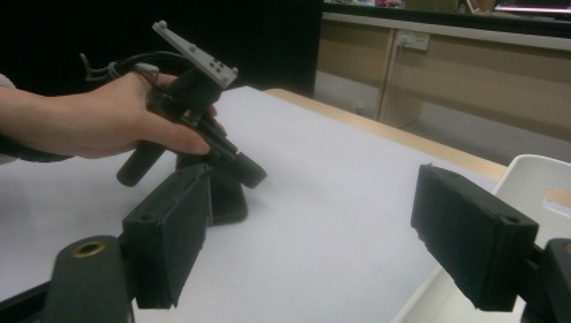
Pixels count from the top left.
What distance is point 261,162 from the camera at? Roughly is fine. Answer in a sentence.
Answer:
From where the picture was taken, point 261,162 is about 41 cm away.
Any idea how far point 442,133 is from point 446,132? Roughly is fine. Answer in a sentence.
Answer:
Between point 442,133 and point 446,132, the distance is 4 cm.
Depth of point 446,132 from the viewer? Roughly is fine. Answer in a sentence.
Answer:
Point 446,132 lies at roughly 203 cm from the camera.
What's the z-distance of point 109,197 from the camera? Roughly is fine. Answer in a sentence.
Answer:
The image puts point 109,197 at a depth of 34 cm.
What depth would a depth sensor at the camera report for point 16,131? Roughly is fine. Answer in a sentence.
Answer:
Looking through the camera, point 16,131 is about 22 cm away.
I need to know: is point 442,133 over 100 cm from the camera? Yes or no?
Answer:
yes
